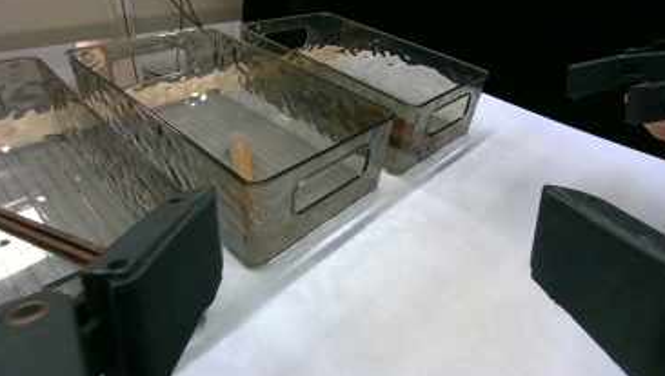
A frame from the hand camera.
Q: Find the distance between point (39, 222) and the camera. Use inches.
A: 11.3
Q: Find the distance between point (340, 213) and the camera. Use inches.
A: 13.1
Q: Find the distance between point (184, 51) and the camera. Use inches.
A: 17.0
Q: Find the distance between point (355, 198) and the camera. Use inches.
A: 13.4
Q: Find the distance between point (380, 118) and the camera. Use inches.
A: 13.1
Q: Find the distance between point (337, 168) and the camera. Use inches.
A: 14.9
